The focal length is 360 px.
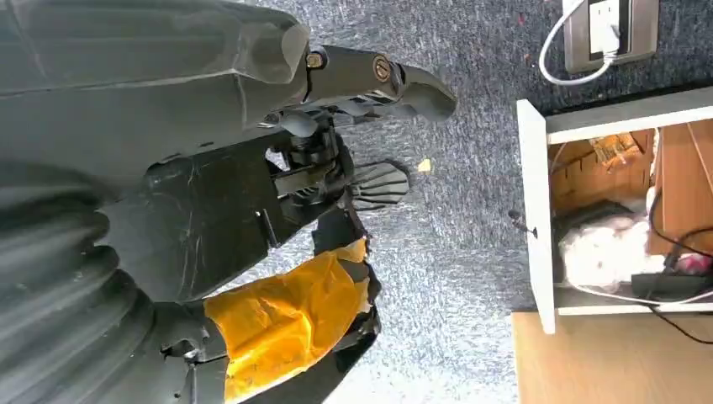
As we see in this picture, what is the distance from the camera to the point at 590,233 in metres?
0.774

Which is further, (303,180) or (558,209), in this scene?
(558,209)

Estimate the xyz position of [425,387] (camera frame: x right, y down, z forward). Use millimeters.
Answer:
(206, 615, 1239)

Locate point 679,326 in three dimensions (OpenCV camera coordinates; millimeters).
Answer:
(745, 280, 850)

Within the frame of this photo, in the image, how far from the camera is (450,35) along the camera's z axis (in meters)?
0.759

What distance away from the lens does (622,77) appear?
72.4 centimetres

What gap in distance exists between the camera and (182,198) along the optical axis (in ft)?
0.789

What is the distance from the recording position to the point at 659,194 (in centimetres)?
73.0

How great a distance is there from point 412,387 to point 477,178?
0.796 metres

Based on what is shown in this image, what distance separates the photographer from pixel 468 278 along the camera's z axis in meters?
1.006

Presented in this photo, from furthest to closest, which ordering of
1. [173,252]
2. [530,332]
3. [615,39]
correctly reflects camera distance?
[530,332] → [615,39] → [173,252]

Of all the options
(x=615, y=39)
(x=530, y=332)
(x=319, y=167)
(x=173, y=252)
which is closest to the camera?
(x=173, y=252)

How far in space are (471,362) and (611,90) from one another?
849 millimetres

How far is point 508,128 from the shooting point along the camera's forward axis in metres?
0.811

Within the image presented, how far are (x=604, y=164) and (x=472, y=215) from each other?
304 millimetres

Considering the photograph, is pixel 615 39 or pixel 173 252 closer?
pixel 173 252

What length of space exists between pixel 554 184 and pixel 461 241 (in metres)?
0.268

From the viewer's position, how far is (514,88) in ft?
2.541

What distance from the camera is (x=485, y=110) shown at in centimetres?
80.7

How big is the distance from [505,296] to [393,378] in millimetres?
520

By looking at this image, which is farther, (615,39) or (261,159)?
(615,39)

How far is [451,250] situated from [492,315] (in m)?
0.243

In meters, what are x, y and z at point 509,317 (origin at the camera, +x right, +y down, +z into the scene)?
(0.412, 0.312, 1.034)
